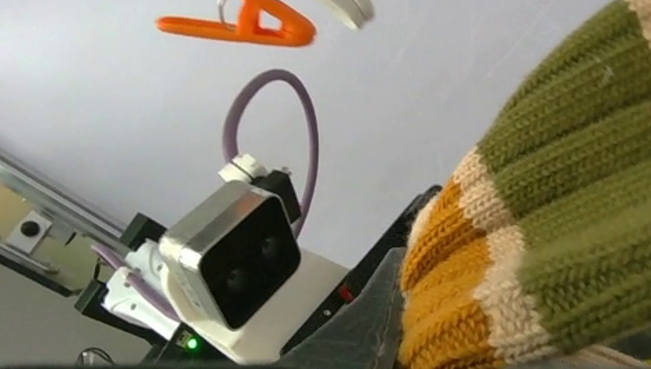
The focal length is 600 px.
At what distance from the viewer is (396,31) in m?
0.73

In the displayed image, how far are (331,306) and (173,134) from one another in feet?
2.17

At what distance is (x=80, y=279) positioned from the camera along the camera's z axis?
0.94 meters

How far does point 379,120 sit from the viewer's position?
2.607 ft

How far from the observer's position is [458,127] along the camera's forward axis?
779 mm

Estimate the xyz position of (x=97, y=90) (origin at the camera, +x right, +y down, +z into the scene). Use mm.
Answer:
(-298, -125, 854)

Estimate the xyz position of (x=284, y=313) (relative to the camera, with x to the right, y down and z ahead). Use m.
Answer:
(-0.015, 0.053, 0.252)

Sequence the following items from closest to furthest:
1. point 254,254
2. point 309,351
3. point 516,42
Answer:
1. point 309,351
2. point 254,254
3. point 516,42

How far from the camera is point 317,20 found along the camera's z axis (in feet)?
2.45

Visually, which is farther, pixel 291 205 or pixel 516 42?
pixel 516 42

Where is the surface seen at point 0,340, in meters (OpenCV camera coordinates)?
(-0.954, 0.467, 1.952)

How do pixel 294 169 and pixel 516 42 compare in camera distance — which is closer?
pixel 516 42

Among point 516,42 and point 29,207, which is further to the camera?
point 29,207

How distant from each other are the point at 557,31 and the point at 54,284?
2.555 ft

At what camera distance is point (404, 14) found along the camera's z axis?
723 millimetres

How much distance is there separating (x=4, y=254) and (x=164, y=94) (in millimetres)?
334

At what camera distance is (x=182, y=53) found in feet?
2.63

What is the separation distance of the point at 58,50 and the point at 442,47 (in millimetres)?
497

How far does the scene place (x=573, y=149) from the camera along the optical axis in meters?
0.08

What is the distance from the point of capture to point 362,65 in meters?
0.77

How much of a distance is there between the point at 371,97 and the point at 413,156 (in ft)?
0.33

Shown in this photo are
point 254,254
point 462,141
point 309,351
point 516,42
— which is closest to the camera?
point 309,351

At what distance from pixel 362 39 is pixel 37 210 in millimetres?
561
